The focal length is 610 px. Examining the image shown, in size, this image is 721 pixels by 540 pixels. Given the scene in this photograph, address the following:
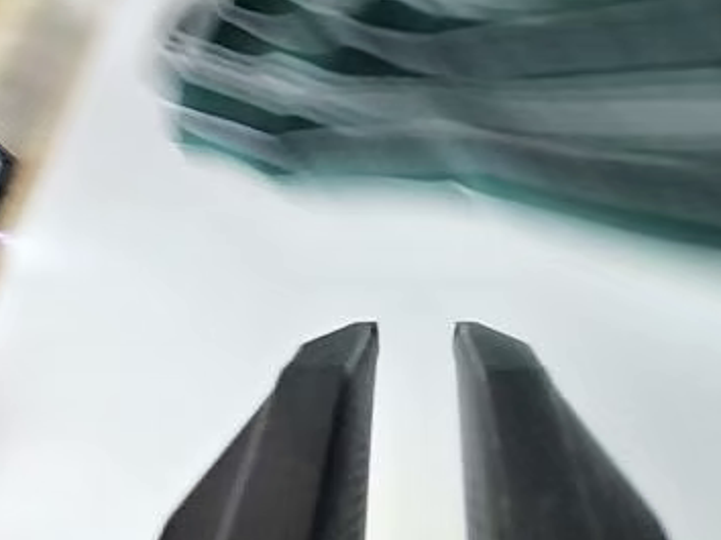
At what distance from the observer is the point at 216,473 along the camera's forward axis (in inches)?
2.59

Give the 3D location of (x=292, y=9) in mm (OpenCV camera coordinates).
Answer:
(-29, -111, 266)

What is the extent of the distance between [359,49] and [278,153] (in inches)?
1.92

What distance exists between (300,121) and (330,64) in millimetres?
24

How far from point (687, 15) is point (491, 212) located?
0.207 ft

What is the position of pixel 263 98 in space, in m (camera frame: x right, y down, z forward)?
(-0.040, -0.070, 0.257)

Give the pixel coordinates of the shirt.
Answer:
(648, 51)

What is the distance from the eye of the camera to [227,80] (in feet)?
0.929

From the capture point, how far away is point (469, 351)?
0.080 meters

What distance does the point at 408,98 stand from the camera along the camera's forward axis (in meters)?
0.195

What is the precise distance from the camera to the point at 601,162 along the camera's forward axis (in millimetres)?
140

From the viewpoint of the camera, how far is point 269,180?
235 mm

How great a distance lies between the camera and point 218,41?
0.992 feet

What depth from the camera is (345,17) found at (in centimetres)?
23.8
